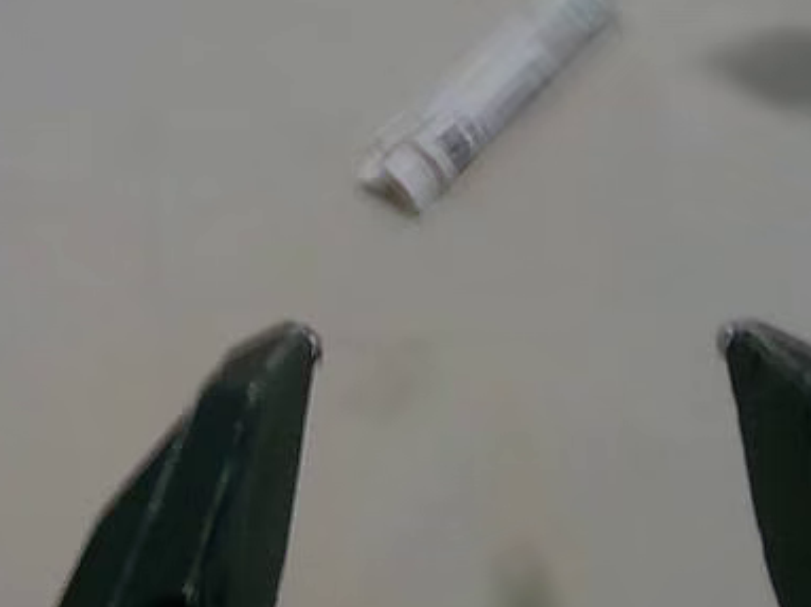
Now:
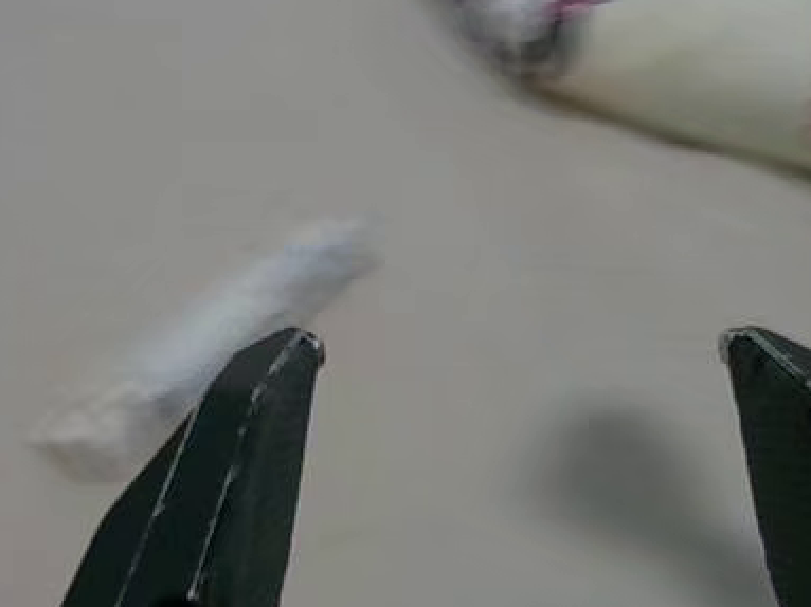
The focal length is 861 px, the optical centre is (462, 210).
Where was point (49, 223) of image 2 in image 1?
[306, 3]
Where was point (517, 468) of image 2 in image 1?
[809, 184]
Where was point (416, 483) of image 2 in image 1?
[708, 199]
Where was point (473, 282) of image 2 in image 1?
[726, 27]
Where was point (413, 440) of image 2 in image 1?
[698, 164]
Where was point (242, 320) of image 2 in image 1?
[512, 64]
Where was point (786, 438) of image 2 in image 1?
on the gripper
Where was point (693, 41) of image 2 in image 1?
out of view
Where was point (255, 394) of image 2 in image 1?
on the gripper
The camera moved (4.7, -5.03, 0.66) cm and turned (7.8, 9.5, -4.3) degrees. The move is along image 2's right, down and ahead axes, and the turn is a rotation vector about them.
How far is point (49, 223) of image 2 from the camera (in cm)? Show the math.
Same point in image 1: (306, 3)
Lens distortion: small
Without the rotation = (306, 3) rotated by (-7.8, -9.5, 4.3) degrees = (171, 101)
Parallax in x = 171 - 49 = 122 px
Pixels from centre = 171 - 462 = -291 px
Depth = (focal length * move right - pixels from centre * move ahead) / parallax = (861 * 4.7 - (-291) * 0.66) / 122 = (4046.7 - (-192.06)) / 122 = 4238.76 / 122 = 34.7 cm
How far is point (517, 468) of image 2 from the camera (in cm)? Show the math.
Same point in image 1: (809, 184)
Lens distortion: small
Without the rotation = (809, 184) rotated by (-7.8, -9.5, 4.3) degrees = (650, 320)
Parallax in y = 320 - 468 = -148 px
Pixels from centre = 320 - 210 = 110 px
Depth = (focal length * move down - pixels from centre * move ahead) / parallax = (861 * (-5.03) - 110 * 0.66) / (-148) = (-4330.83 - 72.6) / (-148) = -4403.43 / (-148) = 29.8 cm
